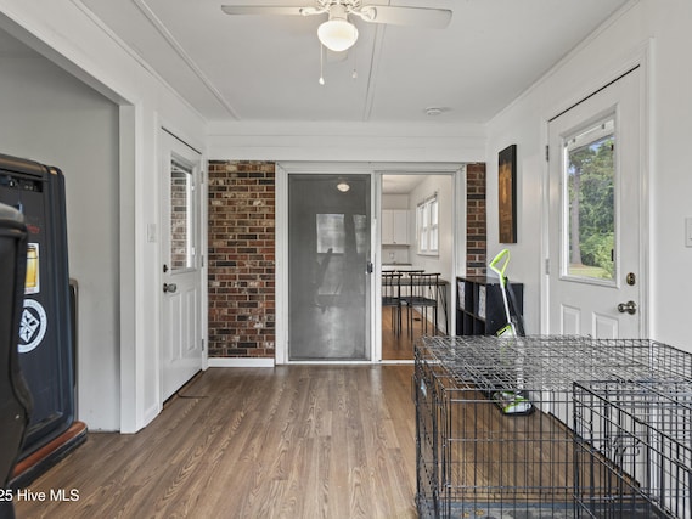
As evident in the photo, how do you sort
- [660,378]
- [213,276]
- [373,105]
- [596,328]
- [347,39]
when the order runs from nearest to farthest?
1. [660,378]
2. [347,39]
3. [596,328]
4. [373,105]
5. [213,276]

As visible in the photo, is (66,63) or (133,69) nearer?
(66,63)

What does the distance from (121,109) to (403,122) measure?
2.41 m

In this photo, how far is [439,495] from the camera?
1627mm

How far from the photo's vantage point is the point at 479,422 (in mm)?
2843

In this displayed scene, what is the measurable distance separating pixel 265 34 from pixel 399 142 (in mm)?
1979

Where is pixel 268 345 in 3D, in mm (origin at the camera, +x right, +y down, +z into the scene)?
(-761, 847, 4222)

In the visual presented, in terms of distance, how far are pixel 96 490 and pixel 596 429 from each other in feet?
8.61

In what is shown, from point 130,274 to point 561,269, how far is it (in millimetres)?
2747

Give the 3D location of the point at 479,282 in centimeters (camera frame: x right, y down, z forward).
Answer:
(109, 19, 345)

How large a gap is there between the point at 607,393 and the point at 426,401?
69cm

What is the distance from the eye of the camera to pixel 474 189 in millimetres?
4189

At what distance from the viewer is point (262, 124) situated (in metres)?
4.14

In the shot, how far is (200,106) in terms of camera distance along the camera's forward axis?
3.68 m

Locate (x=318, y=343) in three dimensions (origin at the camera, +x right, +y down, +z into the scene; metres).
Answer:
(-0.28, 0.85, 4.35)

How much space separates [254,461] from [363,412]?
92 centimetres

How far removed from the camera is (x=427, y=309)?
22.1 feet

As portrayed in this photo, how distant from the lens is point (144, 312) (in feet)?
9.20

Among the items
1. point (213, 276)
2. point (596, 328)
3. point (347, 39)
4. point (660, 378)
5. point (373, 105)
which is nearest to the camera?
point (660, 378)

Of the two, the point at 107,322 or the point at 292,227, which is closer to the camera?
the point at 107,322

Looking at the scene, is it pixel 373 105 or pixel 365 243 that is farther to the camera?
pixel 365 243

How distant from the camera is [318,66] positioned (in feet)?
9.34

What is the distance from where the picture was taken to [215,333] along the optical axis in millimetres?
4228
